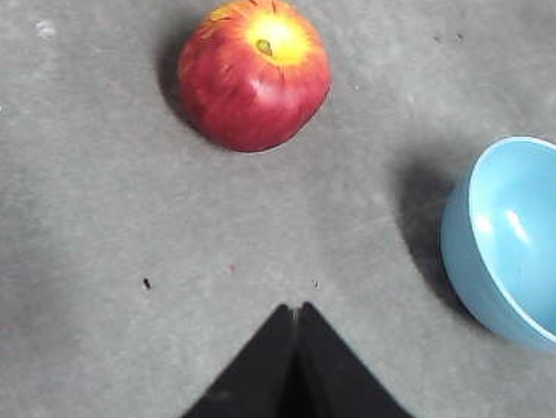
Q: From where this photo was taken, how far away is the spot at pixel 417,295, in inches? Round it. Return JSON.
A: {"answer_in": 15}
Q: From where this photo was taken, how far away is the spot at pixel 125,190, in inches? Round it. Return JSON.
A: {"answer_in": 13}
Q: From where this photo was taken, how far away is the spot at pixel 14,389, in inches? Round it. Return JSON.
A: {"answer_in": 11}
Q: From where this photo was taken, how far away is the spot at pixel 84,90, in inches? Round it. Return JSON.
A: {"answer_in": 13}
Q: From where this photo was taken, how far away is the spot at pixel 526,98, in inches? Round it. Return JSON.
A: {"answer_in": 20}
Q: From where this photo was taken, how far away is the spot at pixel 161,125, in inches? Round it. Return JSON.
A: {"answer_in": 14}
